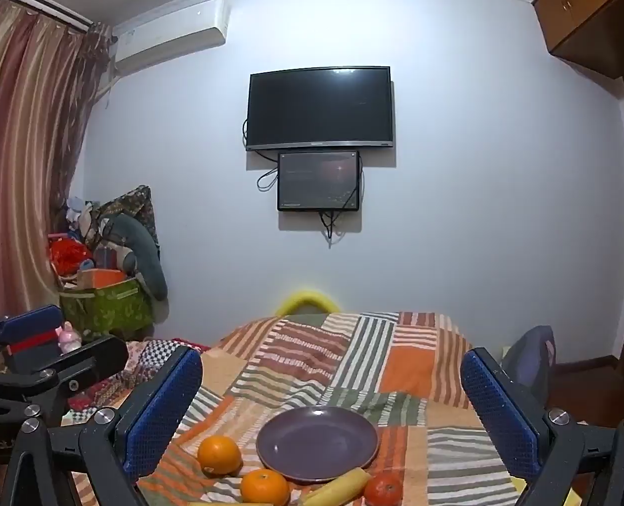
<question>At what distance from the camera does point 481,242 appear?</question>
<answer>1.4m</answer>
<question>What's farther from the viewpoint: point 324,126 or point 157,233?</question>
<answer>point 157,233</answer>
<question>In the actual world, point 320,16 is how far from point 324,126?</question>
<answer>0.8m</answer>
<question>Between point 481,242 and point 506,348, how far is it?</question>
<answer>0.6m</answer>
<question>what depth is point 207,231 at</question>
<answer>1.6m</answer>
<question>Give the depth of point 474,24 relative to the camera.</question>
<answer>1.3m</answer>
